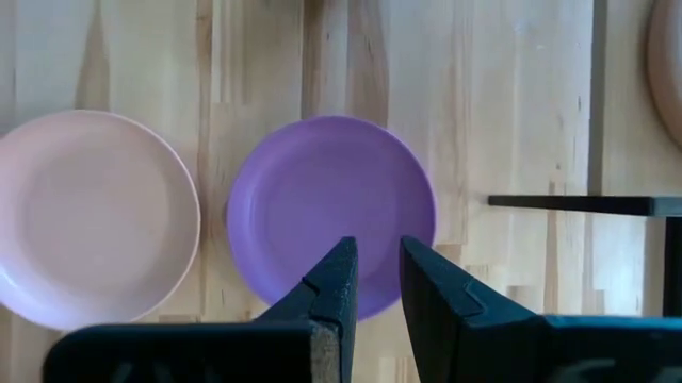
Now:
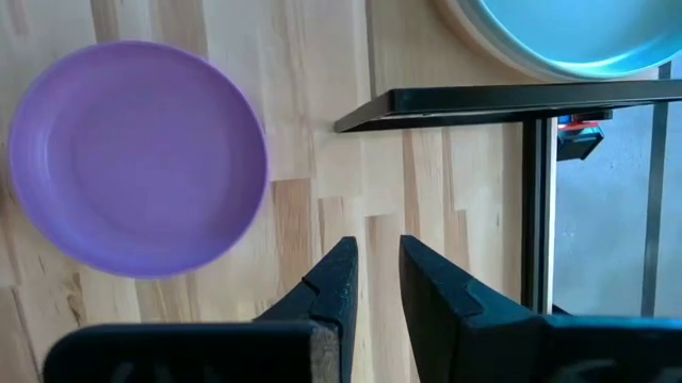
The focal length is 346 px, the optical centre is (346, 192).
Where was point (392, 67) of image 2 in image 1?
[616, 170]
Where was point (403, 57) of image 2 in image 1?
[626, 162]
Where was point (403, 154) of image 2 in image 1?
[547, 230]
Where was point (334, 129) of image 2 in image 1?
[487, 201]
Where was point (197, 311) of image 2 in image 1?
hidden
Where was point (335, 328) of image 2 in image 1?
on the gripper
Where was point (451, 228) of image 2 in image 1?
[588, 307]
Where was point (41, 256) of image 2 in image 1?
[224, 291]
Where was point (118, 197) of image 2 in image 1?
[296, 245]
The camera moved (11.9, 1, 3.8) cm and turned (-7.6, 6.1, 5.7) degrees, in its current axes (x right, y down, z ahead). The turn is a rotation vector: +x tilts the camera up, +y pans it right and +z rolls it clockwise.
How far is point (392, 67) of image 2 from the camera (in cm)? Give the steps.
Same point in image 1: (616, 170)
Lens distortion: small
With the camera's turn undone = (616, 170) rotated by (7.6, -6.1, -5.7) degrees = (561, 103)
Parallax in x = 561 - 392 = 169 px
Pixels from centre = 561 - 346 = 215 px
Depth = (focal length · move right - pixels from centre · move ahead) / parallax = (346 · 11.9 - 215 · 3.8) / 169 = (4117.4 - 817) / 169 = 3300.4 / 169 = 19.5 cm
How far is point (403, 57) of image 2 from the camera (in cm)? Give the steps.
Same point in image 1: (626, 162)
Lens distortion: small
With the camera's turn undone = (626, 162) rotated by (7.6, -6.1, -5.7) degrees = (569, 94)
Parallax in x = 569 - 403 = 166 px
Pixels from centre = 569 - 346 = 223 px
Depth = (focal length · move right - pixels from centre · move ahead) / parallax = (346 · 11.9 - 223 · 3.8) / 166 = (4117.4 - 847.4) / 166 = 3270 / 166 = 19.7 cm
